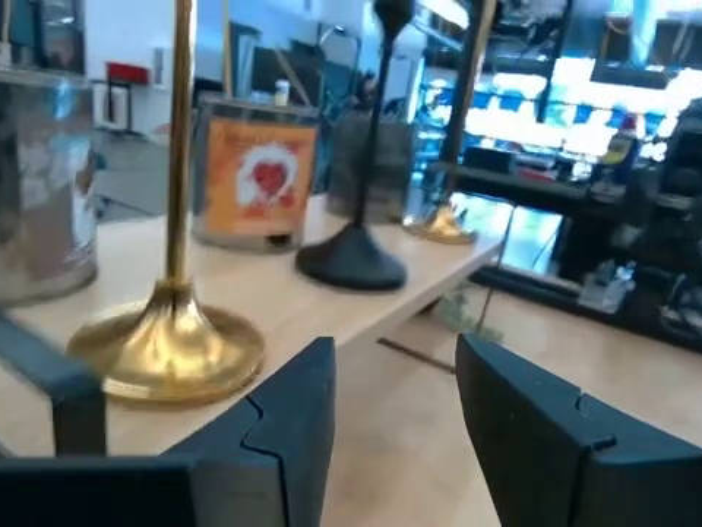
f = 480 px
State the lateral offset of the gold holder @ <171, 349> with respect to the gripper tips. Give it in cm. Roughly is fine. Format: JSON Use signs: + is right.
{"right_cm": -7}
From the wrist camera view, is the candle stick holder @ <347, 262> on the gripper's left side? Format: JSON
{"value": true}
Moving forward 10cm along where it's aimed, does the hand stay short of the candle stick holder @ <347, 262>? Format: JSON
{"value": true}
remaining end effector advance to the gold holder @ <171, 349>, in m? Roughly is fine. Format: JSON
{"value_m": 0.03}
